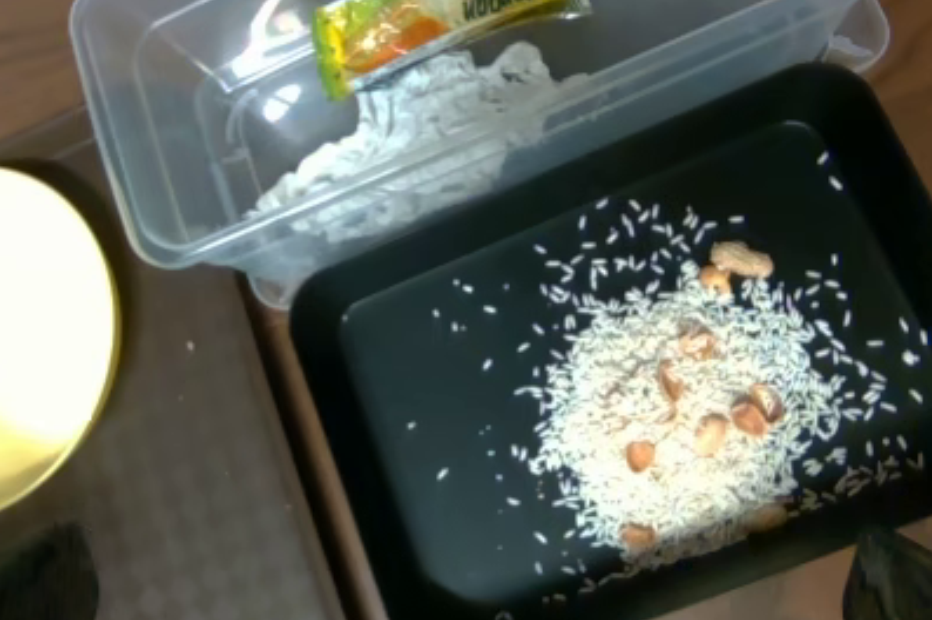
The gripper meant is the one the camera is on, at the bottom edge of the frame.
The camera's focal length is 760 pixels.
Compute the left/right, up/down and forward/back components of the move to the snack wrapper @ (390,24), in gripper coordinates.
36 mm to the left / 46 mm up / 319 mm forward
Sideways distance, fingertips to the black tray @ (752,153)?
136 mm to the right
